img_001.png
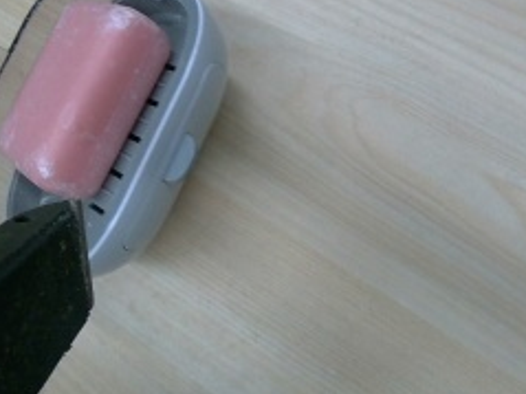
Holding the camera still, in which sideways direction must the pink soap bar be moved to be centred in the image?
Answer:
right
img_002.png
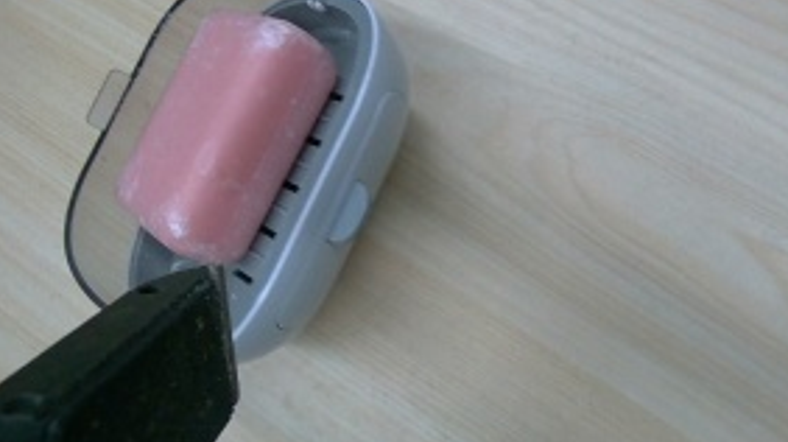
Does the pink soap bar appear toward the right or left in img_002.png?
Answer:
left
